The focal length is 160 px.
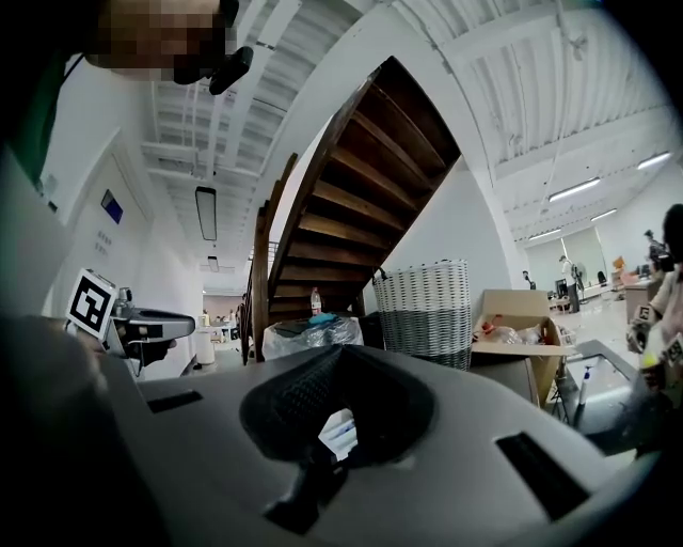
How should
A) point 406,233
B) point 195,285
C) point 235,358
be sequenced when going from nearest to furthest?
1. point 406,233
2. point 235,358
3. point 195,285

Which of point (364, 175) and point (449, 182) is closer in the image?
point (364, 175)

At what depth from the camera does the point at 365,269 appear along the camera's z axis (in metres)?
2.24

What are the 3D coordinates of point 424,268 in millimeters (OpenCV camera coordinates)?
(242, -5, 447)

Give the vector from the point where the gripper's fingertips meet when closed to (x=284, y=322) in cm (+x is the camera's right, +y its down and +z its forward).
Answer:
(-40.6, 31.6, 97.6)

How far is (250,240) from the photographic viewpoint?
317.0cm

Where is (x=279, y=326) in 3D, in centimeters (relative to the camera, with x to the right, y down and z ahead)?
(-42.5, 37.7, 101.1)

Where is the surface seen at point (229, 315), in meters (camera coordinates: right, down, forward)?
(-4.326, 1.749, 5.361)

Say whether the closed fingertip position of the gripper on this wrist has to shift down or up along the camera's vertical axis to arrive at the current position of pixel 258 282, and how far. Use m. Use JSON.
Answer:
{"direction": "down", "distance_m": 0.078}

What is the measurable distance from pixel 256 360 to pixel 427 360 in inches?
63.87

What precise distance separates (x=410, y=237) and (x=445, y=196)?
2.028 ft

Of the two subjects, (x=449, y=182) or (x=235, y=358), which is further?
(x=235, y=358)

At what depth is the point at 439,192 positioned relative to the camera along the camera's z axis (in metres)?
1.52

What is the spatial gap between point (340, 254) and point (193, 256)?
4447mm

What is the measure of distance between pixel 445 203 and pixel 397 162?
74.5 cm

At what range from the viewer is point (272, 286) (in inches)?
60.14

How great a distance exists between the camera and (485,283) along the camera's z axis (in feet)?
4.11

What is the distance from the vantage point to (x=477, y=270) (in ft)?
4.29

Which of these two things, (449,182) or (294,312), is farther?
(294,312)

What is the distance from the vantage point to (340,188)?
4.120ft

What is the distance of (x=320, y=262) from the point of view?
171.8 centimetres

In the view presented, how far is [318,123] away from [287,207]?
84.0 cm

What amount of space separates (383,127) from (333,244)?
1.16m

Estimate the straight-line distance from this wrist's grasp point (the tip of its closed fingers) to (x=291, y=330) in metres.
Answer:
0.91

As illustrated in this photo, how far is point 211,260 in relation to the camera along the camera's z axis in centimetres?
315.7

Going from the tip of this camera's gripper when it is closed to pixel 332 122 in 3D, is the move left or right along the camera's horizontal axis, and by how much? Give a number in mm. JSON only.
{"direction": "left", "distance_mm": 59}

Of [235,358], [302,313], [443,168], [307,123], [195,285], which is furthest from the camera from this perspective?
[195,285]
